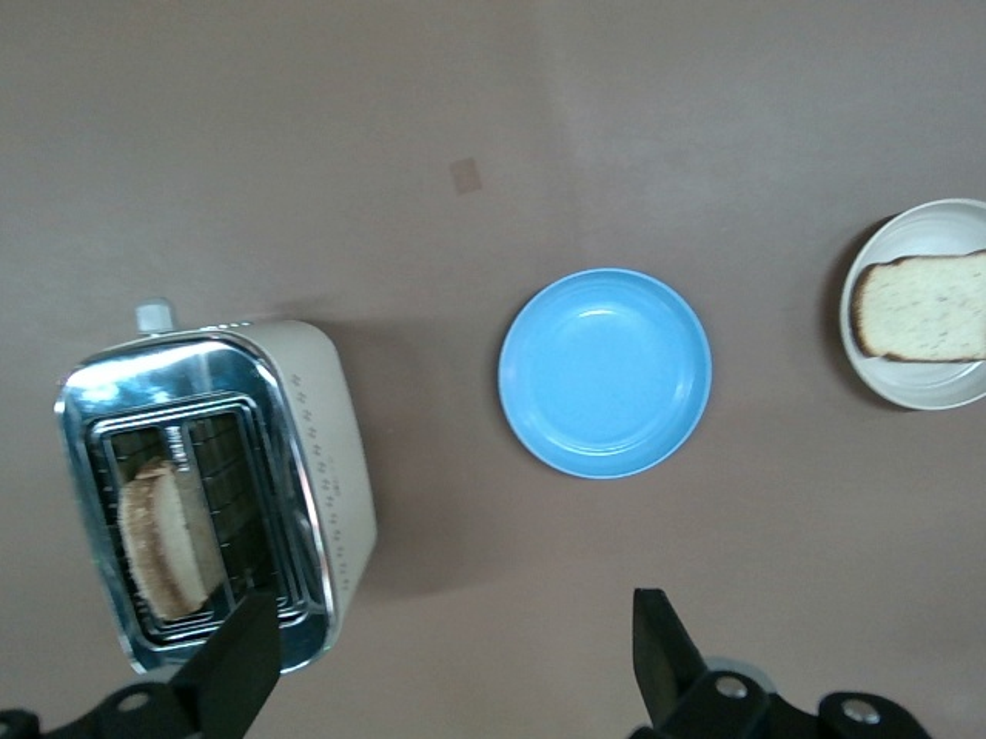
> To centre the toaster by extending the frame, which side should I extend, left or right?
left
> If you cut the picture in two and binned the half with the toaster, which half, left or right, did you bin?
left
